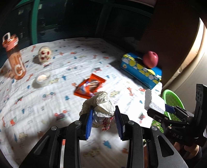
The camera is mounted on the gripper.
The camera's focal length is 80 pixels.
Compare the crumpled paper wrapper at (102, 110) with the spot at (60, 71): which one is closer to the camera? The crumpled paper wrapper at (102, 110).
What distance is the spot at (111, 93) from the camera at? 306 millimetres.
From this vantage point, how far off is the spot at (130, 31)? 523 millimetres.
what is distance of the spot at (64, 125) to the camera 188 millimetres.
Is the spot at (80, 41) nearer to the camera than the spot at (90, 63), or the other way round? The spot at (90, 63).
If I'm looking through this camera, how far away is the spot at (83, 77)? 324 millimetres.
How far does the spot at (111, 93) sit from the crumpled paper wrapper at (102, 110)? 203 millimetres.
